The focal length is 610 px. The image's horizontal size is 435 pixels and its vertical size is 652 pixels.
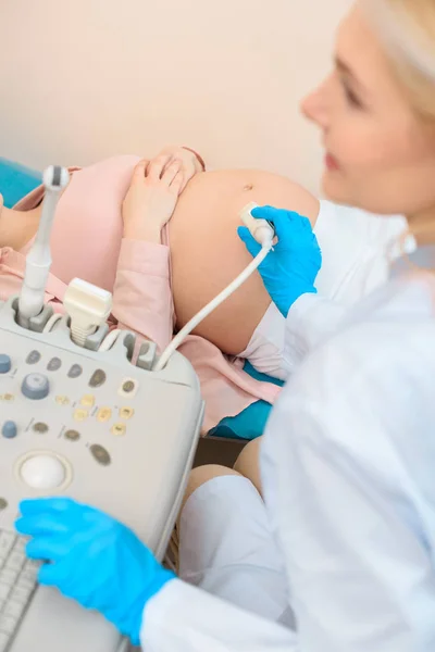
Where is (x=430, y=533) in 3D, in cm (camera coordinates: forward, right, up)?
(45, 16, -15)

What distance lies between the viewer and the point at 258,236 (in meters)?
0.91

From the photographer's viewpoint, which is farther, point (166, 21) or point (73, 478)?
point (166, 21)

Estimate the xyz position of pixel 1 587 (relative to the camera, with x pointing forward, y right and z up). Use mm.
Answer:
(441, -156, -189)

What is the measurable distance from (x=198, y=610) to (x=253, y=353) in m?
0.67

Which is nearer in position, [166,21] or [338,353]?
[338,353]

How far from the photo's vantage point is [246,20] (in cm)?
126

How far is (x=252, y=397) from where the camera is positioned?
1.07m

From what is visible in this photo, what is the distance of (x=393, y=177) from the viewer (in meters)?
0.45

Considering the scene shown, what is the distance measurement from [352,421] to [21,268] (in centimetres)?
82

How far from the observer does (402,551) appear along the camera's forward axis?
0.44 m

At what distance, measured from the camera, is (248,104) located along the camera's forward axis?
4.43 ft

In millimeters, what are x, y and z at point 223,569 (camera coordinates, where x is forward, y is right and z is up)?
(694, 7, -278)

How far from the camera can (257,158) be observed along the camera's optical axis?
141 cm

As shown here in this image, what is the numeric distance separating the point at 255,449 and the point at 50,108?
976 mm

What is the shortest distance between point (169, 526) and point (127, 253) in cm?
60

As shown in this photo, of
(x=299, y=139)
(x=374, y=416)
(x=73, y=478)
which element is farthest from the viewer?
(x=299, y=139)

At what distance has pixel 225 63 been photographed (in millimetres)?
1313

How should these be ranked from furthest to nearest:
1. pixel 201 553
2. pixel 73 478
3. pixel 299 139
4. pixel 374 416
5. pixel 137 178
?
pixel 299 139
pixel 137 178
pixel 201 553
pixel 73 478
pixel 374 416

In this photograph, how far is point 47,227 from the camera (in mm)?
586

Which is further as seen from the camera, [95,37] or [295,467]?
[95,37]

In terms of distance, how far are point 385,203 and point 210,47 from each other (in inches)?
38.9

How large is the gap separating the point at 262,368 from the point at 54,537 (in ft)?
2.36
